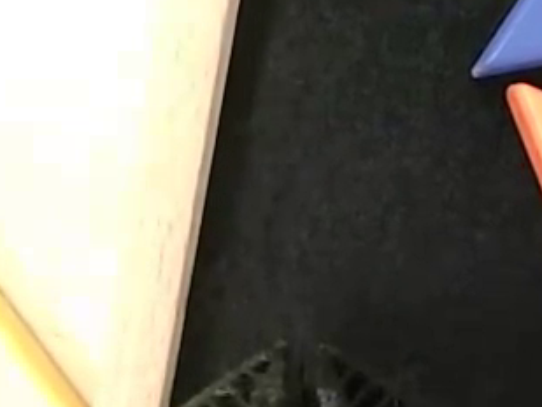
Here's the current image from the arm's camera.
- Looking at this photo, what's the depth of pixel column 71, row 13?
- 14.3cm
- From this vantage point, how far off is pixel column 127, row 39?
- 14.1cm
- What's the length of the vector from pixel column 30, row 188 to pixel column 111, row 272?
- 1.9cm
